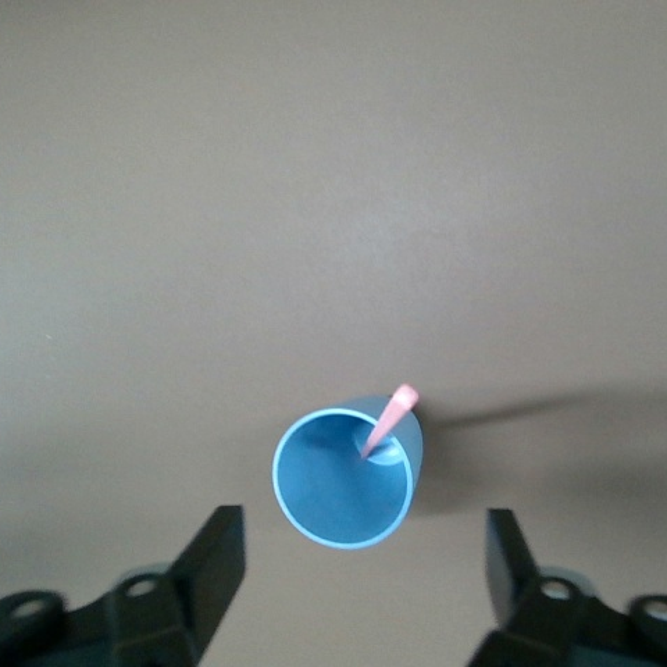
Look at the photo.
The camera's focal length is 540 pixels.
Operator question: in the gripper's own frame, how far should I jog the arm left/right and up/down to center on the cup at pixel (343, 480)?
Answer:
2.9 cm left, 6.1 cm down
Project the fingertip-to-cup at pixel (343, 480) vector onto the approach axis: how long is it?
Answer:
19.4 cm
